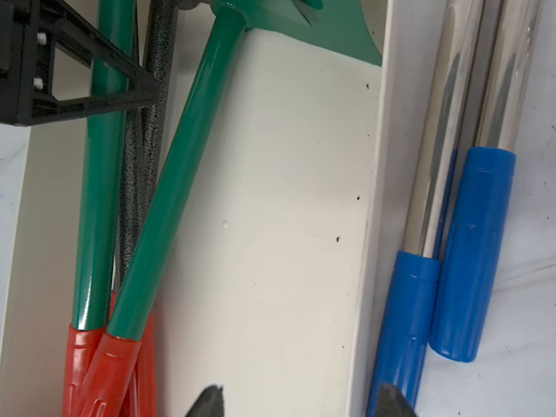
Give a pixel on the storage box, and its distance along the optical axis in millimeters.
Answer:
[275,243], 259 millimeters

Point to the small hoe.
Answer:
(102, 173)

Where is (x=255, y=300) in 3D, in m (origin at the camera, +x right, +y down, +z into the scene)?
(-0.016, 0.063, 0.262)

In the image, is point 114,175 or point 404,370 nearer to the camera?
point 404,370

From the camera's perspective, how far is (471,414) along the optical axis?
20.1cm

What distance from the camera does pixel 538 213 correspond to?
193 millimetres

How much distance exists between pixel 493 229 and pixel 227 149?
0.193m

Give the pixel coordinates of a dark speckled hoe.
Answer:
[153,70]

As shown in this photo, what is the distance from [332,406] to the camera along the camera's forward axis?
0.232 m

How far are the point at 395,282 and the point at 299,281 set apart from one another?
2.69 inches

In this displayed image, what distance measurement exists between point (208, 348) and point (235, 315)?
3.4cm

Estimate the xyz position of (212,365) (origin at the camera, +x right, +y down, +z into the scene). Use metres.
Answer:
(-0.049, 0.112, 0.274)

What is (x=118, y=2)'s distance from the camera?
235 millimetres

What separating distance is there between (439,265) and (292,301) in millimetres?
102

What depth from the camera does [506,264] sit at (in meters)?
0.198

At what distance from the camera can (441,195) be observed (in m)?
0.203

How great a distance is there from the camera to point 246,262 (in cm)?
26.8

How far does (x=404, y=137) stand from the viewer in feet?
0.742

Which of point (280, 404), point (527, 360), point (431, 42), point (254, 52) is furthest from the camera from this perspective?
point (254, 52)

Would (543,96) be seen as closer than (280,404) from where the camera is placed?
Yes
